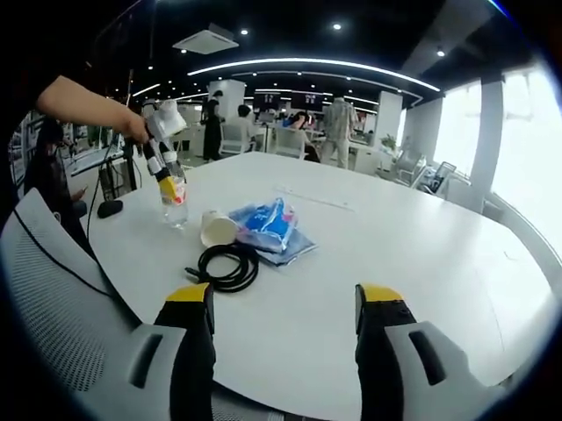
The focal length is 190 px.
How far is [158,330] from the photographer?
0.170ft

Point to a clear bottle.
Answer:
[176,200]

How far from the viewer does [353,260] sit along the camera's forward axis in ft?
1.176

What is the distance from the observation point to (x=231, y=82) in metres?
4.789

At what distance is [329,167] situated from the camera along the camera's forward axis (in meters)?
1.089

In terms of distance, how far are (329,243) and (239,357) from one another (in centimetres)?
30.6

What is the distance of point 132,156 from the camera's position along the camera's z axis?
693mm

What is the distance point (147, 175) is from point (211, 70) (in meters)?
4.708

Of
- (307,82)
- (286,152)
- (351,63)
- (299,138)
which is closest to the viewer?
(299,138)

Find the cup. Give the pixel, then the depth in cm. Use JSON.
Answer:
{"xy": [216, 229], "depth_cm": 34.6}

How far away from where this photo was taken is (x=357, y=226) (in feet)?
1.610

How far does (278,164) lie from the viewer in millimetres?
1031

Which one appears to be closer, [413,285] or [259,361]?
[259,361]

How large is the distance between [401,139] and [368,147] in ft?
10.240

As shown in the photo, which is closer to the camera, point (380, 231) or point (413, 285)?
point (413, 285)

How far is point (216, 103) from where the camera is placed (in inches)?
120.59

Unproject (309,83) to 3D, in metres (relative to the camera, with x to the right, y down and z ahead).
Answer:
(0.824, -3.981, 5.015)

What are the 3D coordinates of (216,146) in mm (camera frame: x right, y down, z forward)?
(-1331, -1199, 3356)

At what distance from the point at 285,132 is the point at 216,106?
1.594 meters
